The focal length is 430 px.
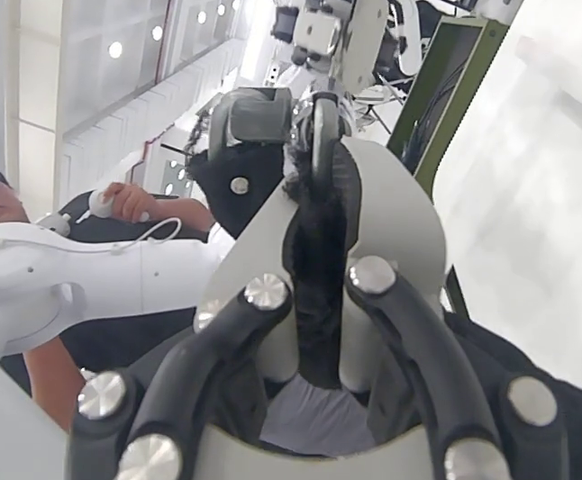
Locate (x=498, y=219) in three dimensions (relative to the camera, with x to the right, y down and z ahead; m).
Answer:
(0.205, -0.020, 0.413)

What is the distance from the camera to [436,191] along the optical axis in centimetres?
60.0

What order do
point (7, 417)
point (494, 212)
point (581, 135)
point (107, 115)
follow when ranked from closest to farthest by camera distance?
1. point (581, 135)
2. point (7, 417)
3. point (494, 212)
4. point (107, 115)

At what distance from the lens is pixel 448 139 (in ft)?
2.263

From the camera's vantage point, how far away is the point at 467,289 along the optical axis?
439 millimetres

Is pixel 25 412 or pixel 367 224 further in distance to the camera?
pixel 25 412

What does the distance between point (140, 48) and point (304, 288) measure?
19.641 feet

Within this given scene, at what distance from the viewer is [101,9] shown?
4355 mm

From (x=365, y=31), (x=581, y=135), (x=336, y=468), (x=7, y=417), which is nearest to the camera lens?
(x=336, y=468)

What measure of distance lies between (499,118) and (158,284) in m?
0.449

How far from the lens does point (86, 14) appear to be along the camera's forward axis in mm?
4179

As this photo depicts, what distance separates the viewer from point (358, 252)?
0.095 metres

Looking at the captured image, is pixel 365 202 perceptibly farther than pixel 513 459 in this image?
Yes

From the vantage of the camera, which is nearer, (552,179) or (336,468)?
(336,468)

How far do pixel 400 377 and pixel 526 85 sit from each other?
453 millimetres

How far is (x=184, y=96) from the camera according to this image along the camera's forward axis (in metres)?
5.722

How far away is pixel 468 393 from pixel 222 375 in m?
0.041

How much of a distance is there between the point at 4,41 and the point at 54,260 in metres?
4.197

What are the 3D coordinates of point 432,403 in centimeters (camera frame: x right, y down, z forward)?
(2.2, 2.5, 6.8)

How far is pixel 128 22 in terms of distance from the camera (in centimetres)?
482.6

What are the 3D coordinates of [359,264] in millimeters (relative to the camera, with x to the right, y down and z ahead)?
(14, 5, 88)

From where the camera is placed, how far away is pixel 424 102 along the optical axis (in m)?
0.976

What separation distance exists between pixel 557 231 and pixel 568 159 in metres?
0.061
